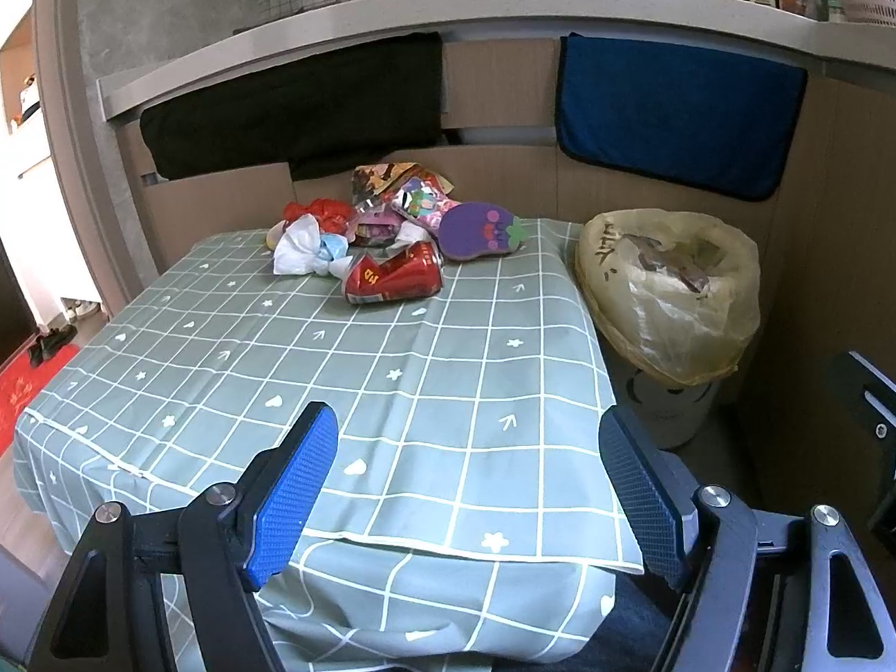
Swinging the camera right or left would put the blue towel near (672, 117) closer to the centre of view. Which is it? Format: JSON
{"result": "right"}

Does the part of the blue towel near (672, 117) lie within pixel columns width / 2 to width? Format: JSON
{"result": "yes"}

